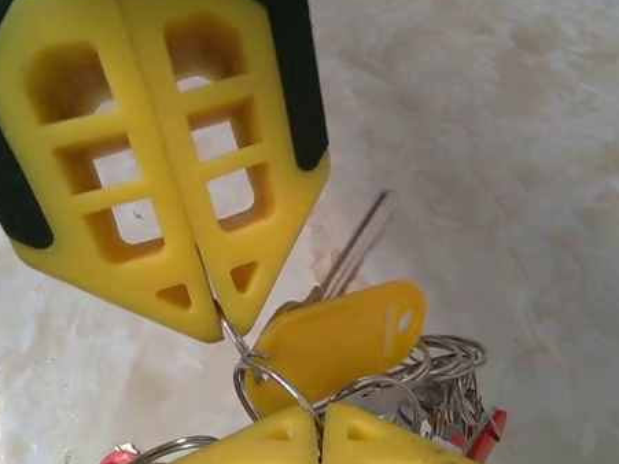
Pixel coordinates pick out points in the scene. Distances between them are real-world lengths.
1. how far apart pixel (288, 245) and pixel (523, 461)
21.6 cm.
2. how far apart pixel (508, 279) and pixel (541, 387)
6.3 cm.
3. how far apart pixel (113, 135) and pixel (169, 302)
3.0 cm.
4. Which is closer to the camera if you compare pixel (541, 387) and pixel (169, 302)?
Pixel (169, 302).
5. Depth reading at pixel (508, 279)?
30.6 cm.
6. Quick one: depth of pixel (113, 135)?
7.7 cm.
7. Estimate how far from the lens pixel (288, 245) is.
9.3 cm.
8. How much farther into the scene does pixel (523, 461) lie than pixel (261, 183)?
15.9 cm.
